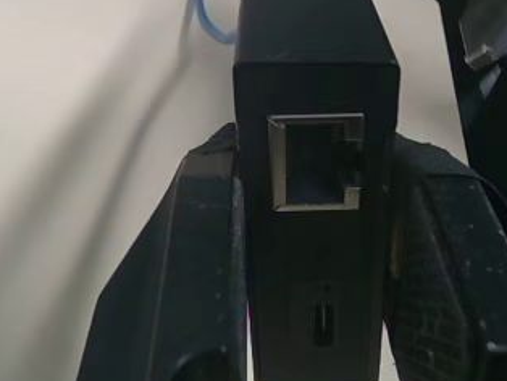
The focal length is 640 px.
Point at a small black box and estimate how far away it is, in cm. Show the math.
Pixel: (315, 76)
Opposite edges: (239, 171), (388, 171)
Size in the image = 388 - 239 = 149 px
Physical size ~ 1.9 cm
Distance from the camera = focal length * physical size / size in the image = 640 * 1.9 / 149 = 8.2 cm
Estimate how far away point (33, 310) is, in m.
0.188
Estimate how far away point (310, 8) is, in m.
0.091
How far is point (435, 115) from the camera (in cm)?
43.7
